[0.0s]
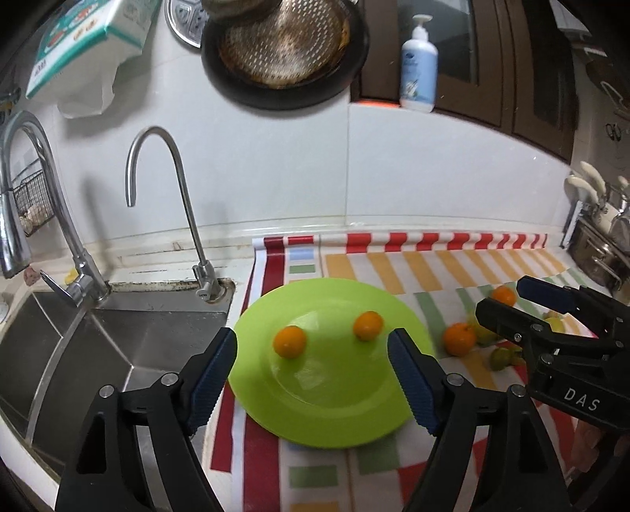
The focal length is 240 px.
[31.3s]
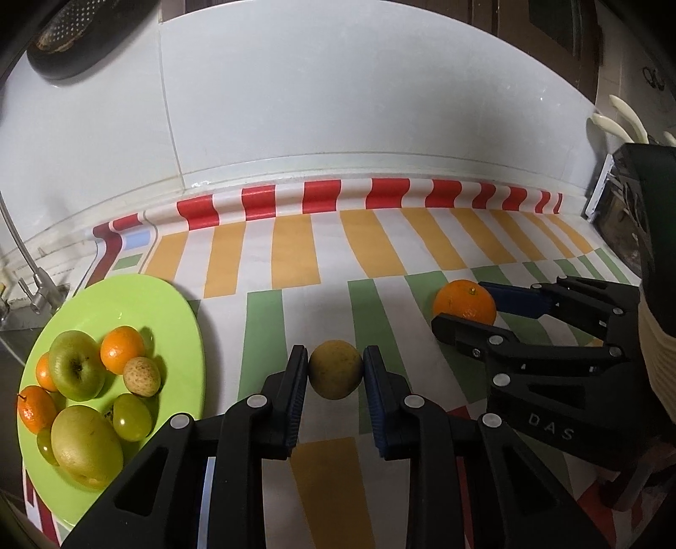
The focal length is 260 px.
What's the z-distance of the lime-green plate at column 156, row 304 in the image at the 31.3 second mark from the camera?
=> 163 mm.
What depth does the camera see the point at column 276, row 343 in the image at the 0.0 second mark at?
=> 233 mm.
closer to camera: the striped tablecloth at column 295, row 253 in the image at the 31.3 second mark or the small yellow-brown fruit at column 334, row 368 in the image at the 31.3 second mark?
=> The small yellow-brown fruit.
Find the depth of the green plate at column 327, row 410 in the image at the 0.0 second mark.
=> 194 mm.
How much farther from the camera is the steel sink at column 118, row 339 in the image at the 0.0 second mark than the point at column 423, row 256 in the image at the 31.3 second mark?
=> 55 mm.
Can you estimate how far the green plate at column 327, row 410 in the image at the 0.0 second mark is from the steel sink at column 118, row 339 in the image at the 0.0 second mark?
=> 336 mm.
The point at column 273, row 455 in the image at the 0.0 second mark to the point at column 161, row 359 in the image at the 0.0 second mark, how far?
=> 200 mm.
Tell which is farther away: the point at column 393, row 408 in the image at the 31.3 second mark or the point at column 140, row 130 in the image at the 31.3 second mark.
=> The point at column 140, row 130 in the image at the 31.3 second mark.
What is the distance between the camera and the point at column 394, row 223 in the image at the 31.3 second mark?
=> 265 mm.
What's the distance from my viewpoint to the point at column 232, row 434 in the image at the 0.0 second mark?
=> 177 mm.
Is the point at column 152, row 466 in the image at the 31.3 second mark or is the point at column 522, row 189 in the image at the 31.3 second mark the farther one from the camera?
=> The point at column 522, row 189 in the image at the 31.3 second mark.
